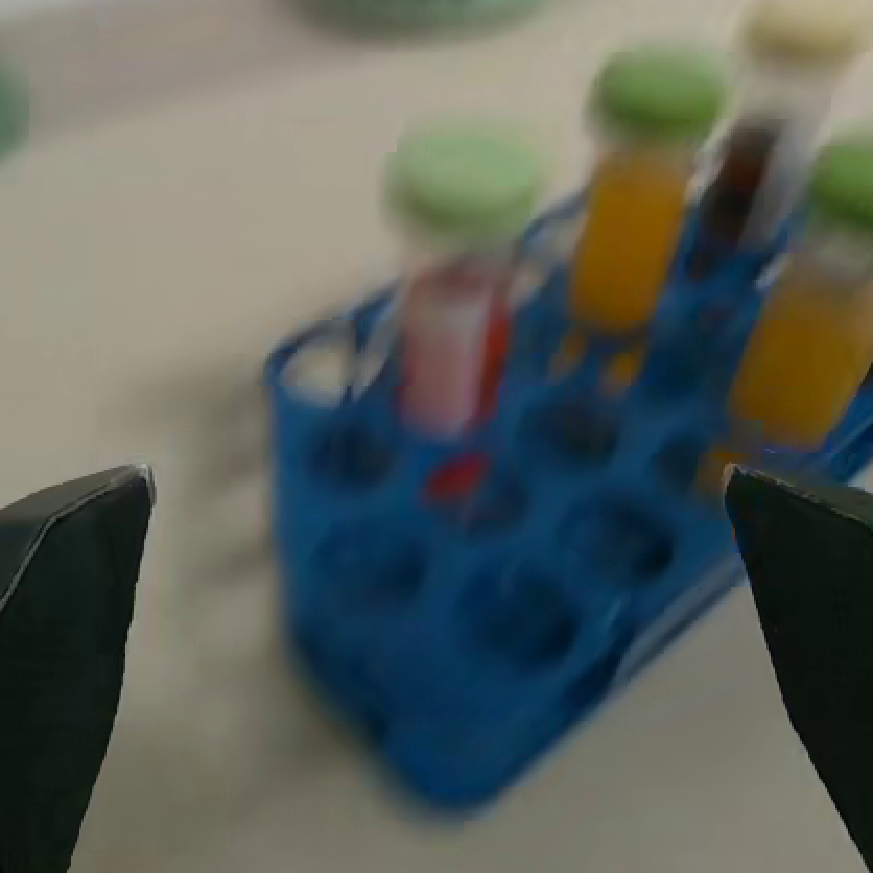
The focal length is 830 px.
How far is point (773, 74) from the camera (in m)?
0.245
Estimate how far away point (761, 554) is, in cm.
9.5
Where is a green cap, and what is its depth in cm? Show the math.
Pixel: (663, 95)
Edges: (594, 87), (725, 98)
Size in the image = √((725 - 594)² + (98 - 87)²) = 131 px
True size ≈ 3.4 cm
Depth = focal length · true size / size in the image = 830 · 3.4 / 131 = 21.5 cm
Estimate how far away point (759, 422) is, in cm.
22.4
